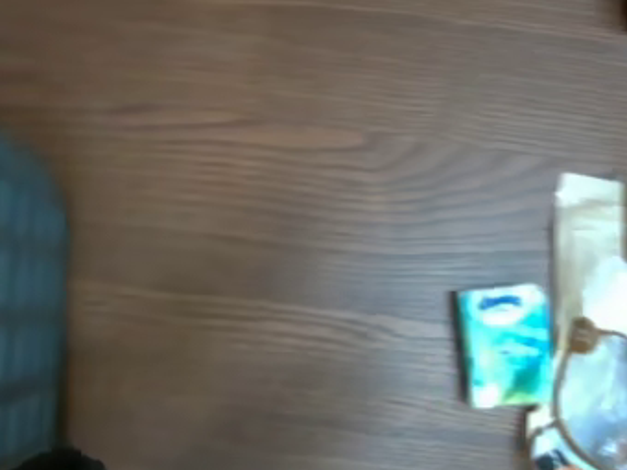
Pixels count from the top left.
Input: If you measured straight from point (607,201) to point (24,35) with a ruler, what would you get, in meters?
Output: Roughly 0.414 meters
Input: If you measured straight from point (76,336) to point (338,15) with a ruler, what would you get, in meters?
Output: Roughly 0.281 meters
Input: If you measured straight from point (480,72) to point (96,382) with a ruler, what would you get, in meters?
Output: Roughly 0.333 meters
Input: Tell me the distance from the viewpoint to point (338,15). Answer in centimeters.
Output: Roughly 43.0 centimeters
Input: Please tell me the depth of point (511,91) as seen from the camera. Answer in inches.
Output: Roughly 16.4 inches
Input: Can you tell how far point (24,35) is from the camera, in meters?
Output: Roughly 0.437 meters
